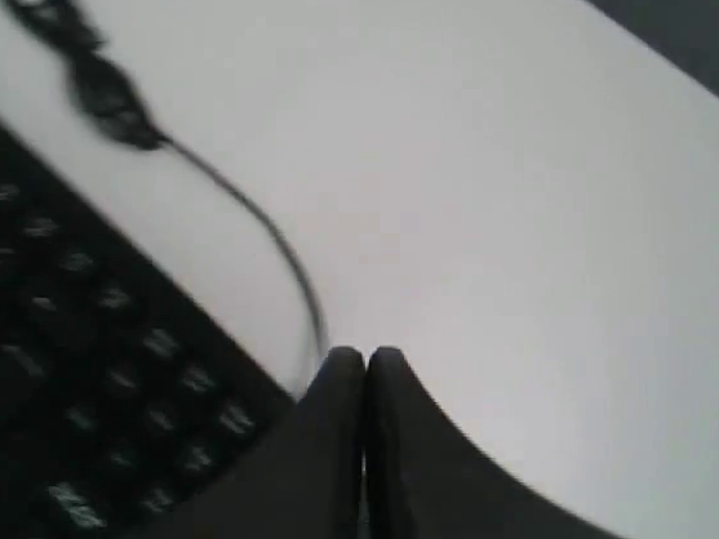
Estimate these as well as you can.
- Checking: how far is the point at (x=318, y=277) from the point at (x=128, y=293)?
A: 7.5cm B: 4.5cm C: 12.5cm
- A
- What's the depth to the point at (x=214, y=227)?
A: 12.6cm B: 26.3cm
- B
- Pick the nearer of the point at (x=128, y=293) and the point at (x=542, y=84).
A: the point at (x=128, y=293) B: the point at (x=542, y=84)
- A
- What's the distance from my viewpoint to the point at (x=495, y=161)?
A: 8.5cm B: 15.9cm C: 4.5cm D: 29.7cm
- D
